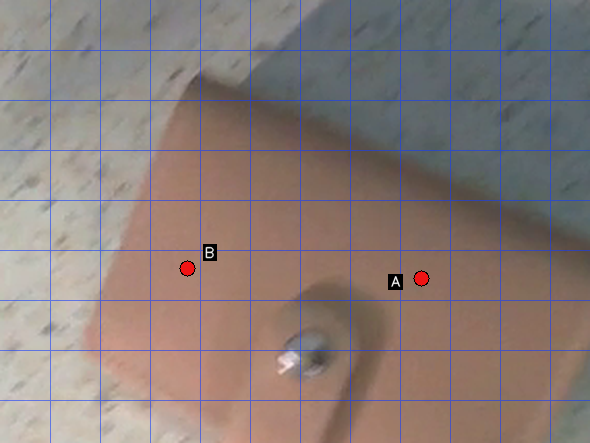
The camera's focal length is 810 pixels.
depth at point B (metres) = 0.185
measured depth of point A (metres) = 0.172
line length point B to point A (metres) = 0.053
